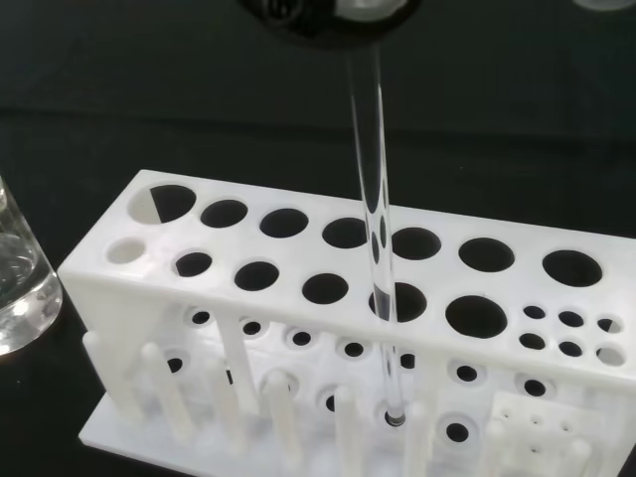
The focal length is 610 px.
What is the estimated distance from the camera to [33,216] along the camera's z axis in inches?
16.47

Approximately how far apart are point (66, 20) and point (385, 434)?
0.579 m

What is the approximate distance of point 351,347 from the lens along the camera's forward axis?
0.317 meters

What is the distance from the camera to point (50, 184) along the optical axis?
1.454 feet

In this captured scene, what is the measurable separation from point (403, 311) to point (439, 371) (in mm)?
25

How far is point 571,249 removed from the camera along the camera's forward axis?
0.242 meters

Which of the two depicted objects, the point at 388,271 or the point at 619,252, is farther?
the point at 619,252

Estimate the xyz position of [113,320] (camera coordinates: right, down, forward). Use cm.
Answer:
(-9.6, 3.8, 28.2)

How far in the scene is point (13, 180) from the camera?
0.450 meters

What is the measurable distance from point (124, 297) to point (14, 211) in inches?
3.01

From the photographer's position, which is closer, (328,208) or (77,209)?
(328,208)

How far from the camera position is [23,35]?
2.077 ft

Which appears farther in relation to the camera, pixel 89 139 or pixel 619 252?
pixel 89 139

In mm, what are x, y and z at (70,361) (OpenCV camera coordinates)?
(-134, 65, 327)

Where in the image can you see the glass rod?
[377, 248]

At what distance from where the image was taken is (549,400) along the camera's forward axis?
0.928 feet

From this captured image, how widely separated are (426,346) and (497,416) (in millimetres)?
82

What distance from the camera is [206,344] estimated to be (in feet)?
1.055
